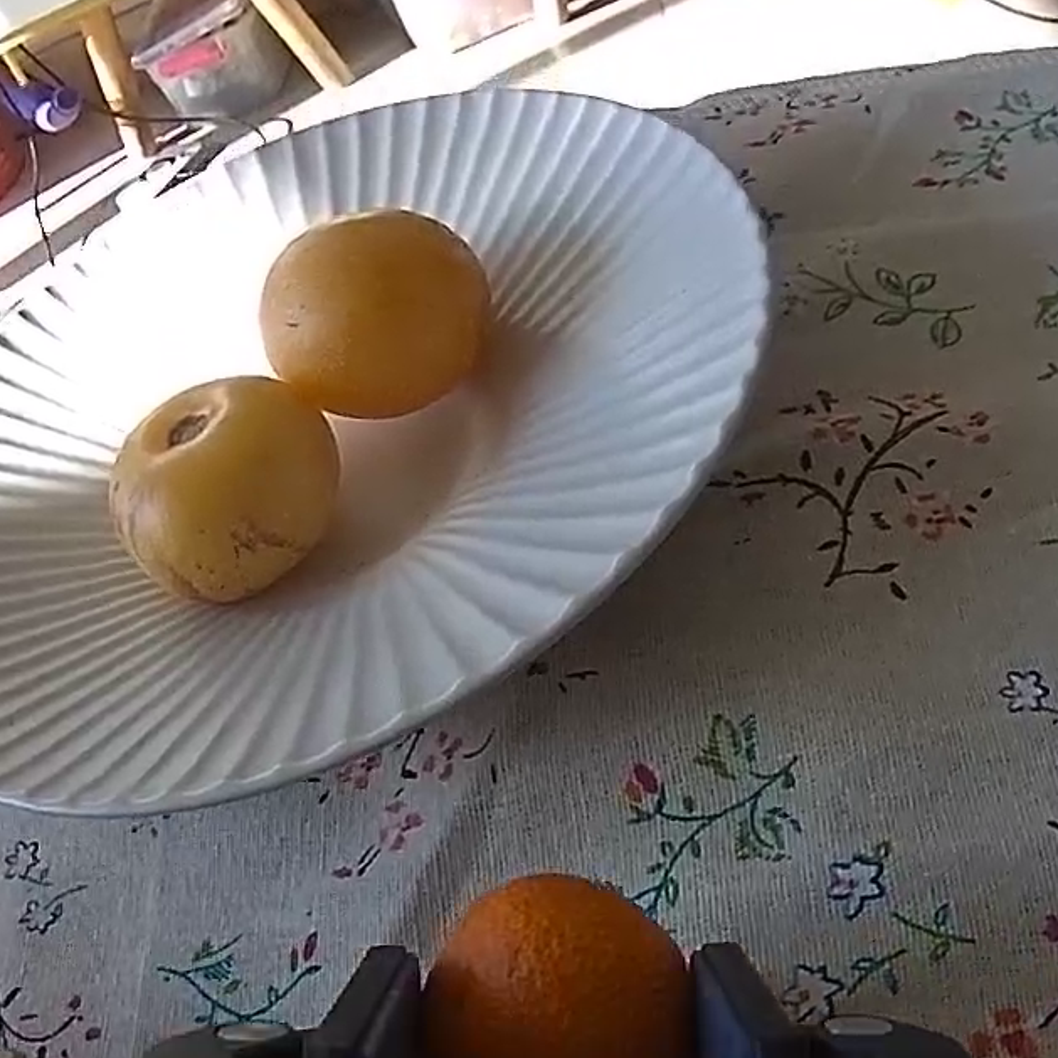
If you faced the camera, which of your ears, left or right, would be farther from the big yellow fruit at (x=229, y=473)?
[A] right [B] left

[B] left

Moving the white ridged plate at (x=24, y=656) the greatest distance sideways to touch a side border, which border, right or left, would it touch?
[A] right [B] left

[A] right

